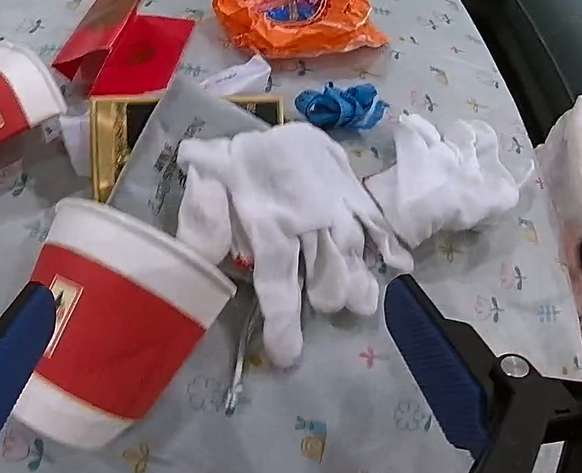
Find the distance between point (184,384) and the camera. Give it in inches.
The camera is separated from point (184,384) by 6.8 inches.
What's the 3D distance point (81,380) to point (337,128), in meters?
A straight line from point (81,380) to point (337,128) would be 0.199 meters long.
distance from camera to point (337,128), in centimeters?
The distance from the camera to point (337,128) is 25.3 centimeters.
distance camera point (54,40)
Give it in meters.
Point (54,40) sits 0.231 meters from the camera.
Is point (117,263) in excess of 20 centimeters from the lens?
No.
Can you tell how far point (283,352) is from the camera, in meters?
The distance between the lens and point (283,352) is 0.178 meters.
